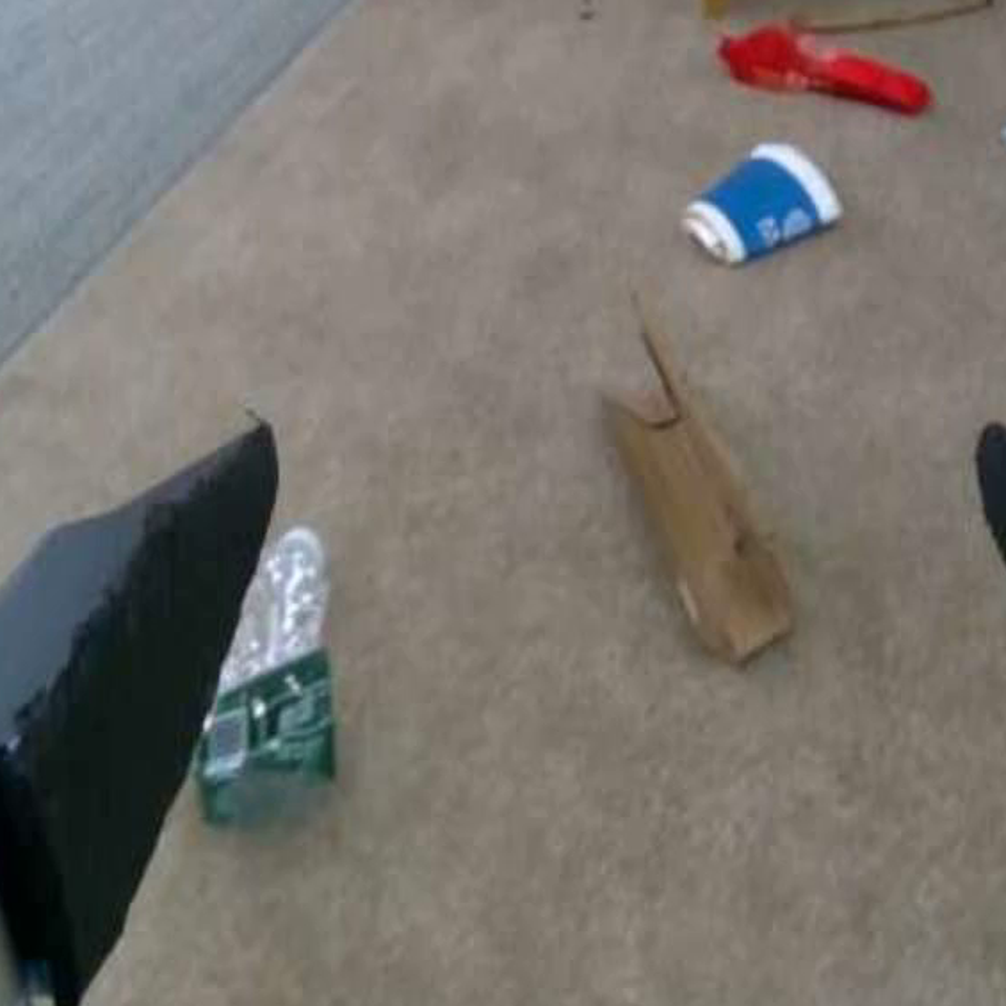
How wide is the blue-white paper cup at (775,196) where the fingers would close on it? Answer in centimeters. 8
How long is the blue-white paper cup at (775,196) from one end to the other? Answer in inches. 5
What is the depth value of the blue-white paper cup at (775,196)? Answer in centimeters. 77
